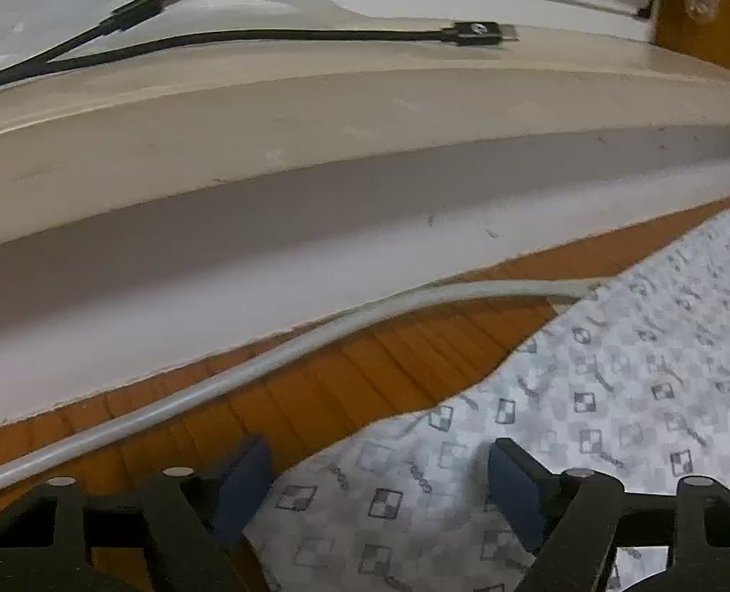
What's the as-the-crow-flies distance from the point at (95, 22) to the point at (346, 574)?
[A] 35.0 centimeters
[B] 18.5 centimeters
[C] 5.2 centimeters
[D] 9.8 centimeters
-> B
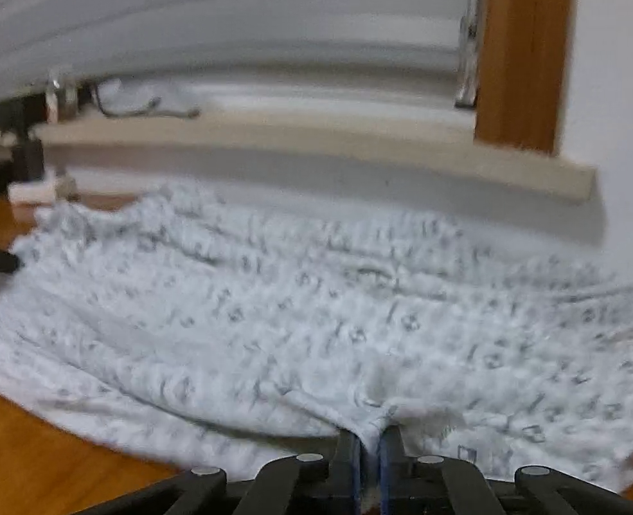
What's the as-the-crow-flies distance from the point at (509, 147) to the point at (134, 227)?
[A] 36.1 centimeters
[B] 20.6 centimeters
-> A
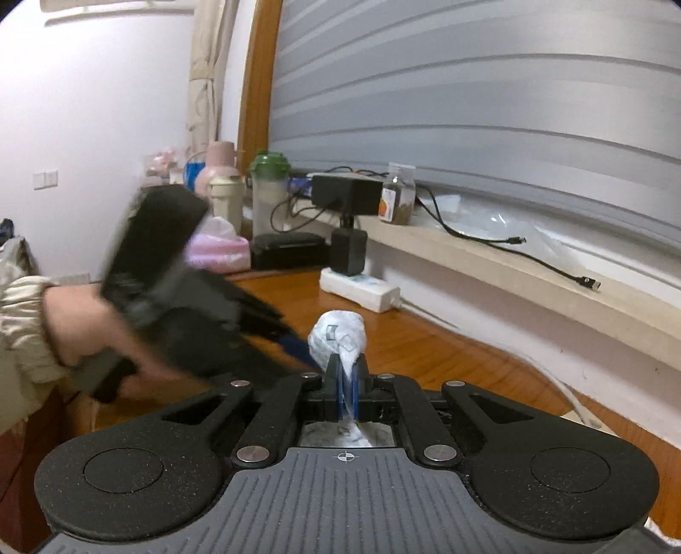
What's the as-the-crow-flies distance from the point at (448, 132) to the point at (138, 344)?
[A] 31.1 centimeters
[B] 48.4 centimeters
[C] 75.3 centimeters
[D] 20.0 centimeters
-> B
